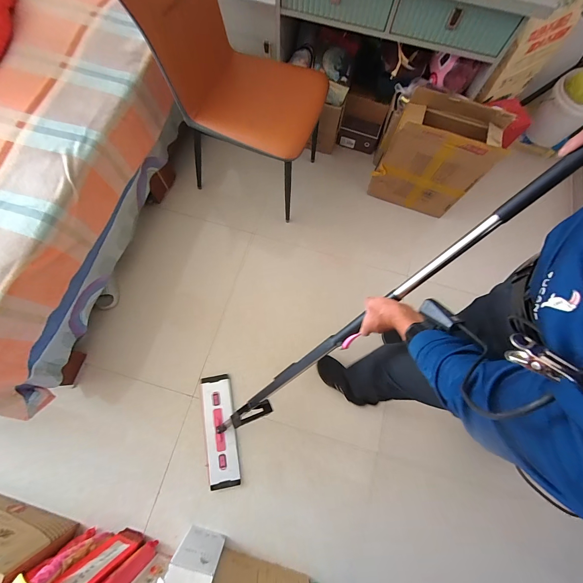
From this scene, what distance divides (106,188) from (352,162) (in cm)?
118.6

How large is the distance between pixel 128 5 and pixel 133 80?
29.8 cm

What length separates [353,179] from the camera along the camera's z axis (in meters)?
1.524

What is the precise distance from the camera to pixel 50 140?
93.7cm

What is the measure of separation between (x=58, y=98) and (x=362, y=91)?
1.208 meters

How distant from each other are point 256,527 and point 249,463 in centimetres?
22.9

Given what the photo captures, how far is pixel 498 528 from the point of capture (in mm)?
1193

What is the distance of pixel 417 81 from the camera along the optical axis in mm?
1174

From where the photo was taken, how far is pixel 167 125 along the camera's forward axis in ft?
4.066

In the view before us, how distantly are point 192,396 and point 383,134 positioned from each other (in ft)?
4.972

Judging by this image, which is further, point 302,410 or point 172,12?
point 302,410

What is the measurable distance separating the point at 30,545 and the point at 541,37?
8.525 feet

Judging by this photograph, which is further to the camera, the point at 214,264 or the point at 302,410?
the point at 214,264

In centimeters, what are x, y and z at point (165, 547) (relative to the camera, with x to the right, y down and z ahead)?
(-46.4, 94.2, 102.9)

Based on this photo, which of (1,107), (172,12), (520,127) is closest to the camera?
(172,12)

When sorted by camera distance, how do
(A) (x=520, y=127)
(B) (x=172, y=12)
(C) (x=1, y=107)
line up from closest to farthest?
1. (B) (x=172, y=12)
2. (C) (x=1, y=107)
3. (A) (x=520, y=127)

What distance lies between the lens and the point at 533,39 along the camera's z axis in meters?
1.118

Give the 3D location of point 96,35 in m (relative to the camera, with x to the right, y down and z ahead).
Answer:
(-0.726, -0.955, 1.042)

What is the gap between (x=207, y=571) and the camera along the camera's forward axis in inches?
34.07

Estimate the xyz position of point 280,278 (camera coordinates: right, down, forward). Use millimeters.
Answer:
(-54, -68, 1406)

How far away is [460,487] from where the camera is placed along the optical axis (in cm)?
115.5

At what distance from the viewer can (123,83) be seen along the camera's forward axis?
1.014 m

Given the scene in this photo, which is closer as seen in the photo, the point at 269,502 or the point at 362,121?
the point at 269,502
